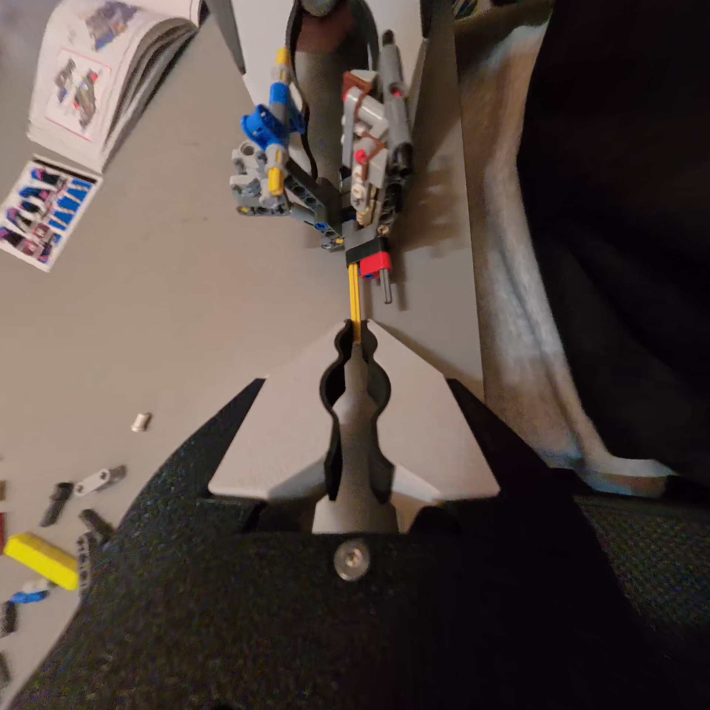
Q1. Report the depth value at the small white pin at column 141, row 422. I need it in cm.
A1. ~16.6 centimetres

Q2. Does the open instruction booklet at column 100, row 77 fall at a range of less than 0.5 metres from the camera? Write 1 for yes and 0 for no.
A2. 1

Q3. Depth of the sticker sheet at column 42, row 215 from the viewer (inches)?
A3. ~8.9 inches

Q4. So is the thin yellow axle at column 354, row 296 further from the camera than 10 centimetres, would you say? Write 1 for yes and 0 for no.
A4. 1

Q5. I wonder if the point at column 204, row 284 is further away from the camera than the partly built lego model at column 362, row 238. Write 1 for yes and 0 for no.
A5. 1

